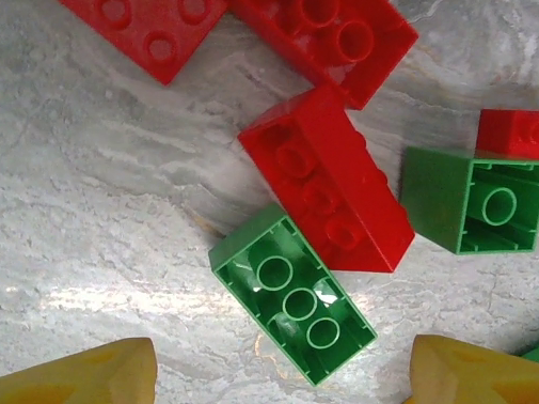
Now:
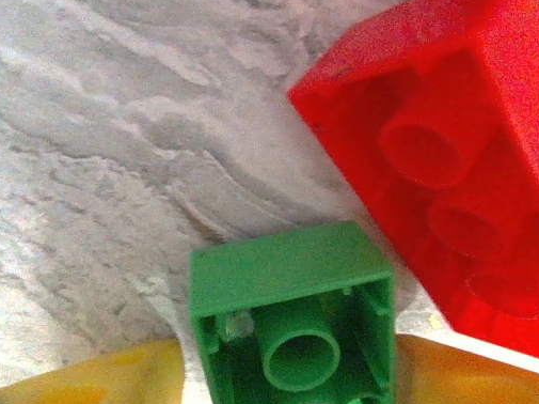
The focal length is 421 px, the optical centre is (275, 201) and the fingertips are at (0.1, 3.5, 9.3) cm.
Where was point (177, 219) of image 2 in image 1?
[188, 220]
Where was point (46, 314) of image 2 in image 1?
[126, 282]
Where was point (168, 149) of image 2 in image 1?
[180, 185]
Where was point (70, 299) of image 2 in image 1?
[139, 271]
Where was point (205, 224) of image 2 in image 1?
[203, 221]
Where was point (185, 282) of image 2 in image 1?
[197, 254]
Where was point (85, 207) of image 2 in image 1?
[143, 220]
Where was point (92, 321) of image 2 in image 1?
[150, 283]
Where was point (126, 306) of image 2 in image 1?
[167, 272]
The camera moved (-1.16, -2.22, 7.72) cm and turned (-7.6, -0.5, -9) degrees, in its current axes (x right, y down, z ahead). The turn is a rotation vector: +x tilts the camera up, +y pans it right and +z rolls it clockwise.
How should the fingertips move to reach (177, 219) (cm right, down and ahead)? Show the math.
Same point in image 1: (188, 220)
Lens distortion: small
Without the rotation = (188, 220) rotated by (7.6, 0.5, 9) degrees = (194, 151)
Shift in y = 151 − 219 = -68 px
Pixels from centre = 151 − 201 = -50 px
Depth = (focal length × move down − pixels from centre × move ahead) ÷ shift = (421 × (-2.22) − (-50) × 7.72) ÷ (-68) = (-934.62 − (-386)) ÷ (-68) = -548.62 ÷ (-68) = 8.1 cm
Right of the camera = (x − centre x) × depth ÷ focal length = (177 − 275) × 8.1 ÷ 421 = -1.9 cm
Down from the camera = (y − centre y) × depth ÷ focal length = (219 − 201) × 8.1 ÷ 421 = 0.3 cm
From the fingertips = (right, down, depth) − fingertips = (-1.9, 0.3, 8.1) − (0.1, 3.5, 9.3) = (-2.0, -3.2, -1.2) cm
Between the fingers? no
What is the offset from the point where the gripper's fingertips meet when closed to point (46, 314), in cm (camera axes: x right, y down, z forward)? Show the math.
Same point in image 1: (126, 282)
Lens distortion: small
Without the rotation = (126, 282) rotated by (7.6, 0.5, 9) degrees = (126, 202)
Shift in y = 202 − 314 = -112 px
Pixels from centre = 202 − 201 = 1 px
Depth = (focal length × move down − pixels from centre × move ahead) ÷ shift = (421 × (-2.22) − 1 × 7.72) ÷ (-112) = (-934.62 − 7.72) ÷ (-112) = -942.34 ÷ (-112) = 8.4 cm
Right of the camera = (x − centre x) × depth ÷ focal length = (46 − 275) × 8.4 ÷ 421 = -4.6 cm
Down from the camera = (y − centre y) × depth ÷ focal length = (314 − 201) × 8.4 ÷ 421 = 2.3 cm
From the fingertips = (right, down, depth) − fingertips = (-4.6, 2.3, 8.4) − (0.1, 3.5, 9.3) = (-4.7, -1.2, -0.9) cm
Between the fingers? maybe
